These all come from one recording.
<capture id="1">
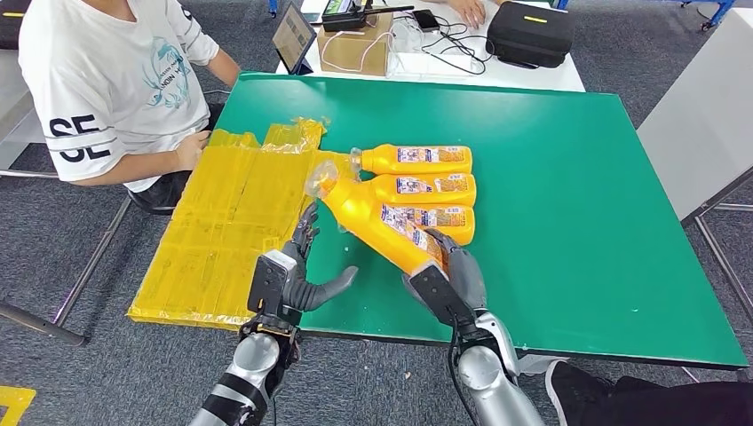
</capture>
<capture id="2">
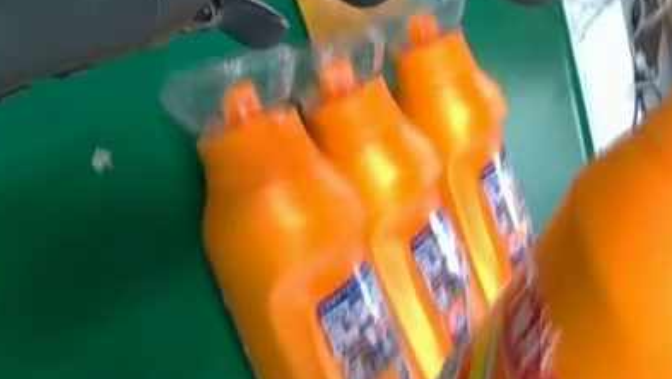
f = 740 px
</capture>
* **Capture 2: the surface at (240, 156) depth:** 36 centimetres.
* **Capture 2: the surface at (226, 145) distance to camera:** 36 centimetres.
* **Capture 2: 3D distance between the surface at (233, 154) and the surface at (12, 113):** 10 centimetres.
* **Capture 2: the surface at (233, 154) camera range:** 36 centimetres.
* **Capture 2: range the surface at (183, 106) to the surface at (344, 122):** 10 centimetres.
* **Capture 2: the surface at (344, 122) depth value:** 42 centimetres.
